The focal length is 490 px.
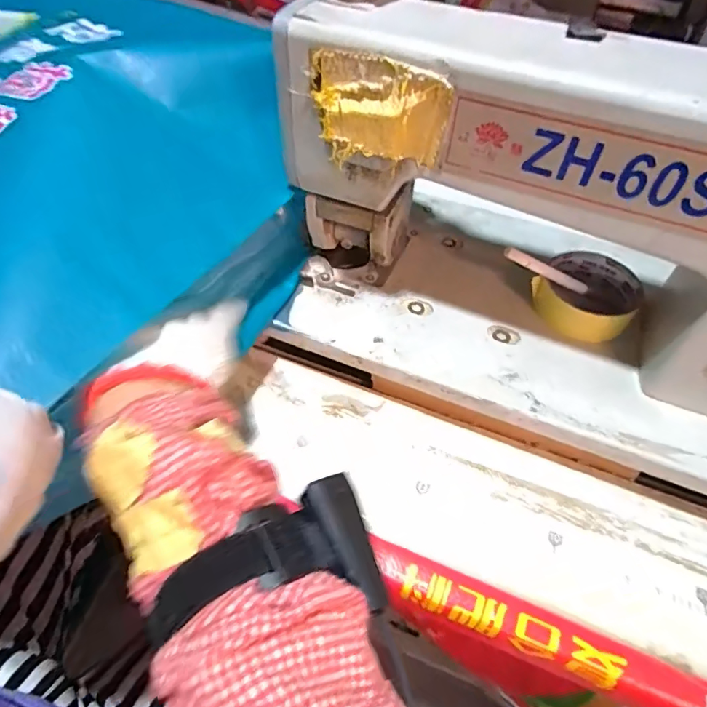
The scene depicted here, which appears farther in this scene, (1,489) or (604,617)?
(604,617)

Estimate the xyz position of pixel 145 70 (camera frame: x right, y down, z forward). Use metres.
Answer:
(-0.157, -0.213, 0.367)

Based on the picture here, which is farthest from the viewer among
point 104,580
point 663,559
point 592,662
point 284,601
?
point 104,580

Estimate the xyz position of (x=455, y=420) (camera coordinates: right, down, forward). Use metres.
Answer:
(0.086, 0.057, 0.412)

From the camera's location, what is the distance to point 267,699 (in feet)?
0.553

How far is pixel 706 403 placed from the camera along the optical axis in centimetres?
35.5

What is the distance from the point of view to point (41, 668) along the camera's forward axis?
14.82 inches

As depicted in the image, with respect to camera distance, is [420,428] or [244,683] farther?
[420,428]

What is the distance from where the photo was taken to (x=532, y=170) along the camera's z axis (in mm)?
292

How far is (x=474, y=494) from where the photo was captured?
14.77 inches

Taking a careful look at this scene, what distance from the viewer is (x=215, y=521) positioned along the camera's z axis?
8.02 inches

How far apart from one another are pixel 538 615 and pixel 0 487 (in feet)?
1.021

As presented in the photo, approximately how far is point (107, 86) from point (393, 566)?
0.393 metres

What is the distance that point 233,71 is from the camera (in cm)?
38.0

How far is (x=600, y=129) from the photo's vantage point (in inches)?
10.39

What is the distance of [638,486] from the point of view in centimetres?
38.3

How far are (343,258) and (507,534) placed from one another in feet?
0.885

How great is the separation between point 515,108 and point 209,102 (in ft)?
0.773

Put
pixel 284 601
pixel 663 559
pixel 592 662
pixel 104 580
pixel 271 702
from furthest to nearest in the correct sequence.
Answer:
pixel 104 580, pixel 663 559, pixel 592 662, pixel 284 601, pixel 271 702

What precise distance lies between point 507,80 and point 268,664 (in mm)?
299

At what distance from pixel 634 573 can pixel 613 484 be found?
0.066 meters

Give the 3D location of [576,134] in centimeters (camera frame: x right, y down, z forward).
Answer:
(12.3, -12.1, 27.0)
